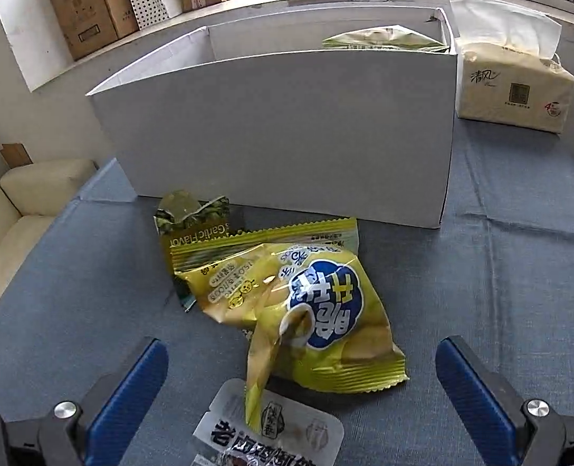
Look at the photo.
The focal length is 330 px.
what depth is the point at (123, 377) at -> Close to 7.8 centimetres.
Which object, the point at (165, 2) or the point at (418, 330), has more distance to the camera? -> The point at (165, 2) is the farther one.
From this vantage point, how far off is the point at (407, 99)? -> Roughly 15.0 centimetres.
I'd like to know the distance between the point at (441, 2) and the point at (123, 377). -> Somewhere around 48.3 centimetres.
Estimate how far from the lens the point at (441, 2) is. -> I'd estimate 31.0 centimetres.
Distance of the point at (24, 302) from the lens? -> I'd say 24.0 centimetres.
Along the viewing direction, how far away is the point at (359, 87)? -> Maybe 15.6 centimetres.
